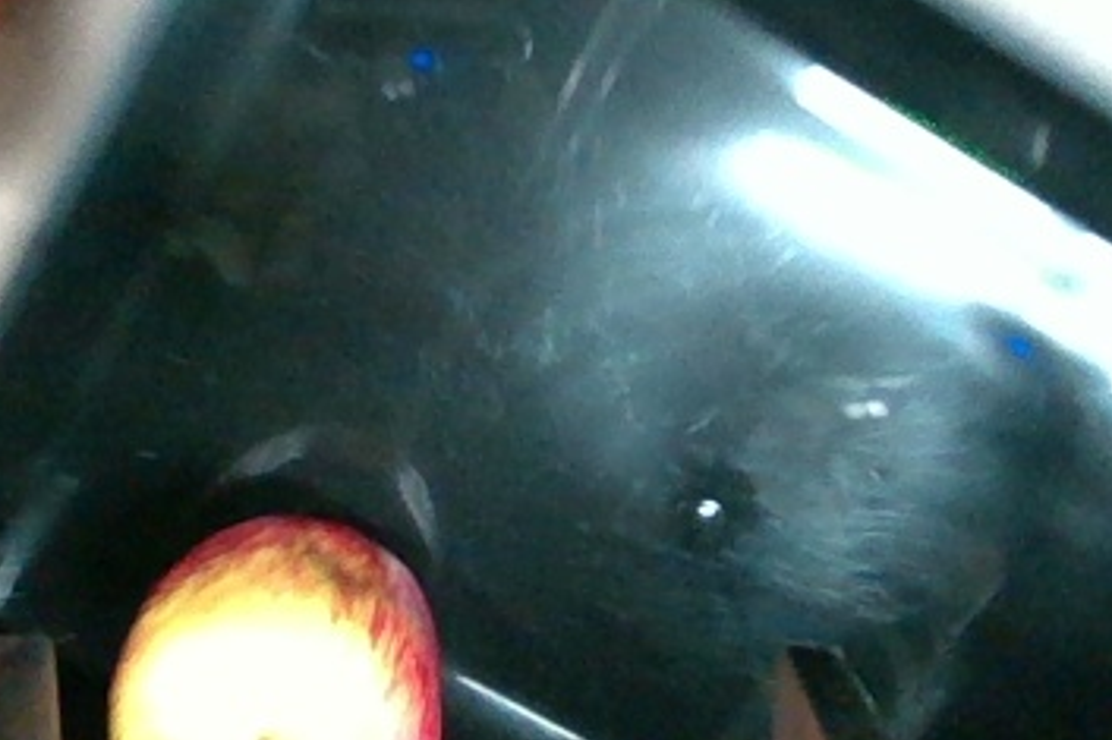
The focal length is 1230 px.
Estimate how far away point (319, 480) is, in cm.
29.7
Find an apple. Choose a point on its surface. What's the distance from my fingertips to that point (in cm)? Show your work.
Where the fingertips would meet: pixel (415, 711), depth ≈ 16.4 cm
Apple: pixel (272, 710), depth ≈ 23.8 cm
Forward = object depth − fingertip depth = 23.8 − 16.4 = 7.4 cm
Right of the fingertips ≈ -3.3 cm
Down from the fingertips ≈ 2.8 cm
Distance = √(forward² + right² + down²) = √(7.4² + (-3.3)² + 2.8²) = 8.6 cm
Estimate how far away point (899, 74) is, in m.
0.26
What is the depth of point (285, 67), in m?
0.28
